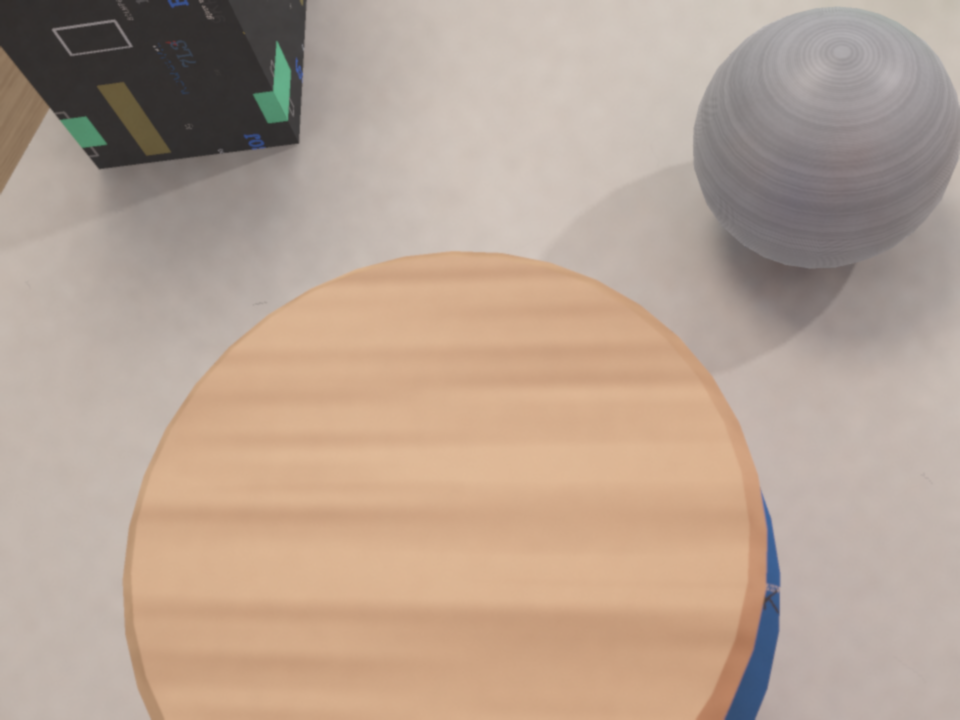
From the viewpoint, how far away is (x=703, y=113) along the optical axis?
0.267 meters

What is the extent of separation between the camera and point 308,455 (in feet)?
0.401

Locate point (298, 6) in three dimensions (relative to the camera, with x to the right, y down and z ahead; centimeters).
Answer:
(-6.3, -12.2, 35.8)

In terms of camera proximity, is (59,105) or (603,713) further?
(59,105)

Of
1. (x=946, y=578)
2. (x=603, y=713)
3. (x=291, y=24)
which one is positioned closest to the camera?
(x=603, y=713)

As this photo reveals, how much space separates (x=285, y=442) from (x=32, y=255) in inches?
9.95

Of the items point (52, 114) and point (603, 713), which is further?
point (52, 114)

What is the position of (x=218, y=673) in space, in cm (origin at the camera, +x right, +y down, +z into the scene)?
(-2.8, 3.4, 11.2)

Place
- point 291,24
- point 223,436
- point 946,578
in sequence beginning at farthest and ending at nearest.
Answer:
point 291,24 → point 946,578 → point 223,436

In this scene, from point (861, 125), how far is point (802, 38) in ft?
0.088

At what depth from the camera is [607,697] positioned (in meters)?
0.105

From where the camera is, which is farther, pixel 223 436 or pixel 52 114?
pixel 52 114

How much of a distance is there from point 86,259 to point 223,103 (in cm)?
6.8

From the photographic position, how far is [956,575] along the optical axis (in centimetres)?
25.2

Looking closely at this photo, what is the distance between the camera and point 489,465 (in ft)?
0.388

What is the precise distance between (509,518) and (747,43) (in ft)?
0.618

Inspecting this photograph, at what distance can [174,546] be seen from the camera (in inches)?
4.71

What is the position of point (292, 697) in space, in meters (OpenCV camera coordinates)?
(-0.020, 0.036, 0.110)

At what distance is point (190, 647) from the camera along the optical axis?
114 mm

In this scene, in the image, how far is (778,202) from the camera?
252 mm

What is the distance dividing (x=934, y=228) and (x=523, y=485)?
22.2cm

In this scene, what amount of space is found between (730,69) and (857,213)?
49 millimetres

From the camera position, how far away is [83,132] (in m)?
0.333
